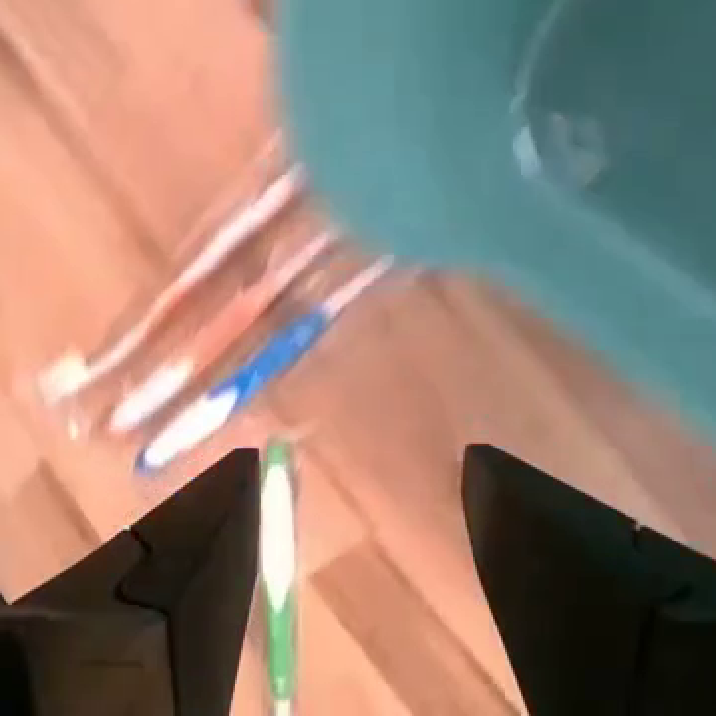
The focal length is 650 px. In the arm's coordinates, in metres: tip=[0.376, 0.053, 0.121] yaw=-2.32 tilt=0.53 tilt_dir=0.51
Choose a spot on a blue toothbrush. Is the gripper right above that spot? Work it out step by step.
Blue toothbrush: at (239, 382)
Spot straight below the gripper: (518, 350)
Gap right in the image ≈ -0.104 m
Gap up in the image ≈ -0.022 m
Image right, in the arm's axes = (cos(yaw), sin(yaw)) = (cos(-2.32), sin(-2.32)) = (-0.681, -0.732)
Image up, in the arm's axes = (-sin(yaw), cos(yaw)) = (0.732, -0.681)
Move = gap right · image right + gap up · image up = -0.104 · (-0.681, -0.732) + (-0.022) · (0.732, -0.681) = (0.055, 0.091) m
Goal = tip + move = (0.376, 0.053) + (0.055, 0.091) = (0.431, 0.144) m
Distance to move = √(0.055² + 0.091²) = 0.106 m
Lined up (within 0.02 m)? 0.106 ≥ 0.02, so no
